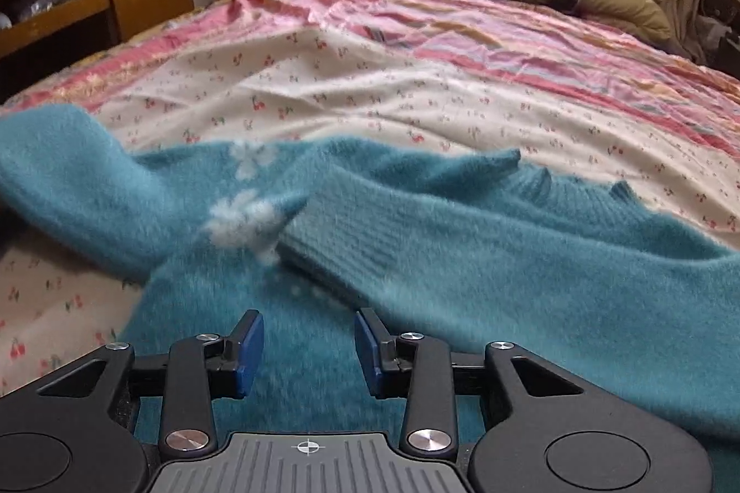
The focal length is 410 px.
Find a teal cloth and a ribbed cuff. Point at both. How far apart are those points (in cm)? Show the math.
Teal cloth: at (473, 250), depth ≈ 22.5 cm
Ribbed cuff: at (350, 233), depth ≈ 23.3 cm
Gap in the image plane ≈ 7.2 cm
Depth gap = 23.3 - 22.5 = 0.8 cm
Total distance = √(gap in the image plane² + depth gap²) = √(7.2² + 0.8²) = 7.2 cm
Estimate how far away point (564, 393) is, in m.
0.07
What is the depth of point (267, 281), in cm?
21.4
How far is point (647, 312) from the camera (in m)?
0.17
